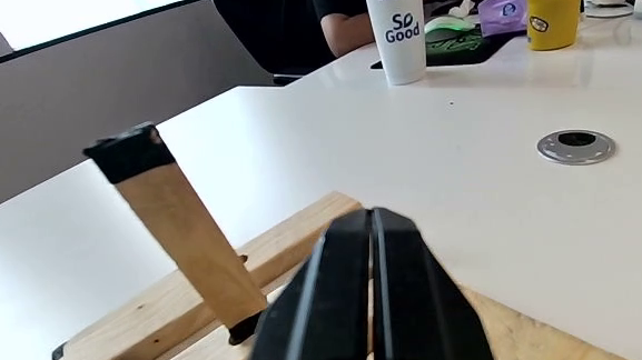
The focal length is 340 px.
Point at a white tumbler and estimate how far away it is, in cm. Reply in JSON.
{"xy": [396, 5], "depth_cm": 48.1}
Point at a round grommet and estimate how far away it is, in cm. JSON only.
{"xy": [574, 146], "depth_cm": 26.6}
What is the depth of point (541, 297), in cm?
17.3
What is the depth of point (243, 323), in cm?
16.5
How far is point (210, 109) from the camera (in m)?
0.641
